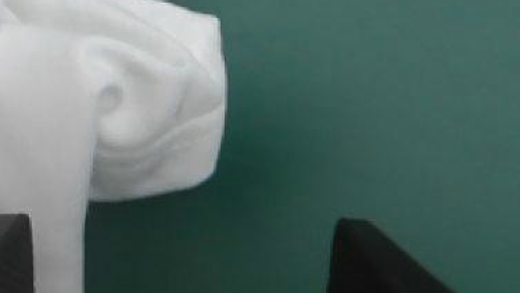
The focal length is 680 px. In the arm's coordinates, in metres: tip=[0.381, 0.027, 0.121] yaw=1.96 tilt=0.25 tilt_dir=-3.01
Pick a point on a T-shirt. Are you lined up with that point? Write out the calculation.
T-shirt: at (149, 97)
Spot straight below the gripper: (167, 197)
Error right in the image: about -0.006 m
Error up in the image: about 0.027 m
Image right, in the arm's axes = (cos(yaw), sin(yaw)) = (cos(1.96), sin(1.96)) = (-0.379, 0.925)
Image up, in the arm's axes = (-sin(yaw), cos(yaw)) = (-0.925, -0.379)
Move = error right * image right + error up * image up = -0.006 * (-0.379, 0.925) + 0.027 * (-0.925, -0.379) = (-0.023, -0.016) m
Target = tip + move = (0.381, 0.027) + (-0.023, -0.016) = (0.358, 0.011) m
Length of the move = sqrt((-0.023)^2 + (-0.016)^2) = 0.028 m
Lined up (within 0.02 m)? 0.028 >= 0.02, so no
